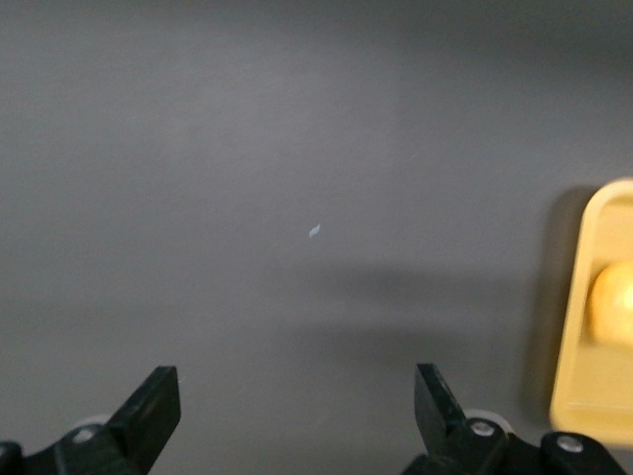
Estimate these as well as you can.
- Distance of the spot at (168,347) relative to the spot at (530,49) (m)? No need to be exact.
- about 0.47 m
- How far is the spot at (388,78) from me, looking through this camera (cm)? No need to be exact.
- about 39 cm
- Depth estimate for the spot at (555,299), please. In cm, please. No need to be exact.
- about 41 cm
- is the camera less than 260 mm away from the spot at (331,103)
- no
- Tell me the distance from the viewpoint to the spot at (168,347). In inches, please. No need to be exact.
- about 17 in
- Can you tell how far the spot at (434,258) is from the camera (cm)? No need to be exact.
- about 41 cm
